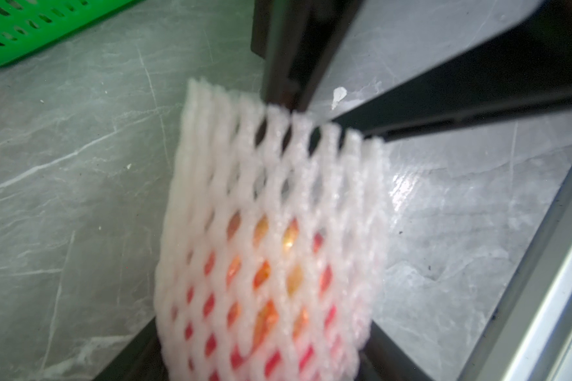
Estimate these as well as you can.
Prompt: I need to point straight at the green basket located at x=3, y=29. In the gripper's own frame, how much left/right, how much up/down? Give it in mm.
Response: Left 139 millimetres, up 108 millimetres

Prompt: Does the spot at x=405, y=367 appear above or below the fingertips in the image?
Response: Below

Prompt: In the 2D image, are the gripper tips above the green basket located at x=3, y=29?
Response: No

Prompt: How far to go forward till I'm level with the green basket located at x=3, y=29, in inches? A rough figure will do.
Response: ~3 inches

